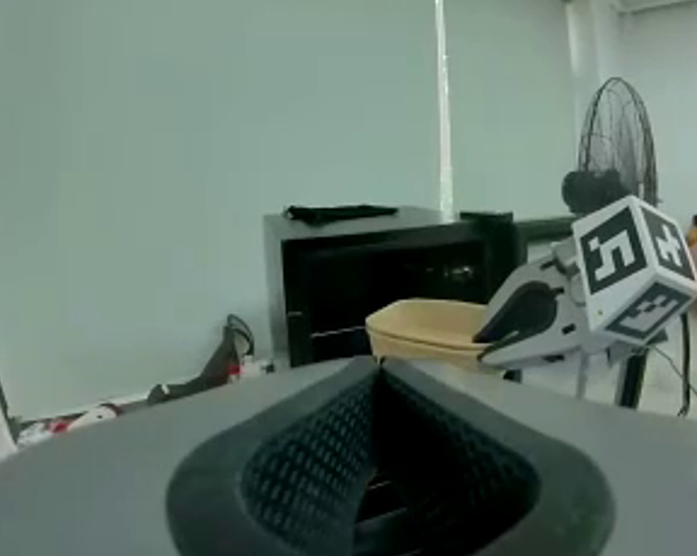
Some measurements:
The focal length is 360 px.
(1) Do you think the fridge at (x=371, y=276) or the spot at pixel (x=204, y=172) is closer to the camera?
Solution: fridge at (x=371, y=276)
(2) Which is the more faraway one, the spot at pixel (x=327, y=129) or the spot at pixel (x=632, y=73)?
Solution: spot at pixel (x=632, y=73)
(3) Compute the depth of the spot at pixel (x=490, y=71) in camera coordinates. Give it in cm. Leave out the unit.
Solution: 183
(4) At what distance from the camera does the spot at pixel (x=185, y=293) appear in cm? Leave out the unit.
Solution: 116
